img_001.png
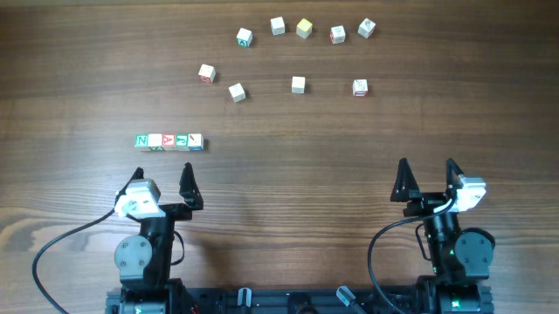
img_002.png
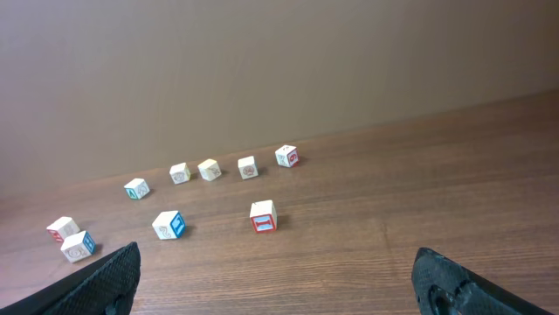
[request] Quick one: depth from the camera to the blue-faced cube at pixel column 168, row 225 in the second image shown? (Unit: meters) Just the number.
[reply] 0.407
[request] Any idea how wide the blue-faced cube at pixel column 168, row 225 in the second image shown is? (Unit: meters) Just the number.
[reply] 0.045
